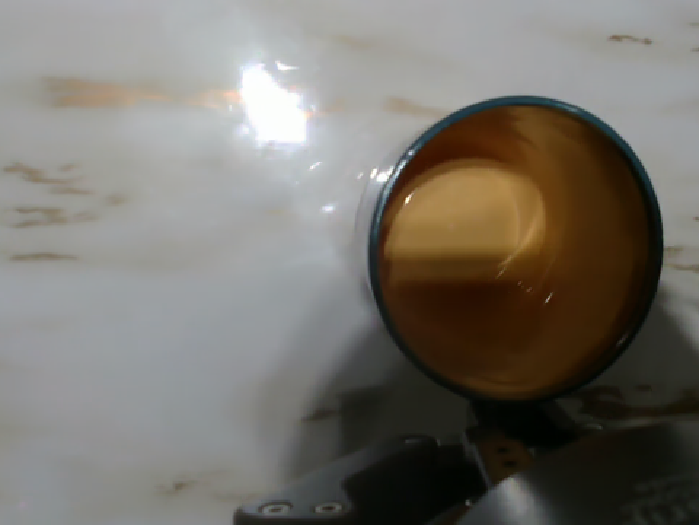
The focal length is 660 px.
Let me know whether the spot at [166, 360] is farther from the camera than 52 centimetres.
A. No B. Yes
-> A.
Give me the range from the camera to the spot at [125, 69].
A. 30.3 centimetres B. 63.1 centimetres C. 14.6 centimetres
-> A.
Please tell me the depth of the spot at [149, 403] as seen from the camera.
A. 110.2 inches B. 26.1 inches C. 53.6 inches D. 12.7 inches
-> D.
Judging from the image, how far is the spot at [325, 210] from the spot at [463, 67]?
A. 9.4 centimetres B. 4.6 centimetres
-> A.
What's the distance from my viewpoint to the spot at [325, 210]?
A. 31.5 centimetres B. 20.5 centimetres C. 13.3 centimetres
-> A.
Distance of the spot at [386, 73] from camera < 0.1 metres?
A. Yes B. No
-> B.
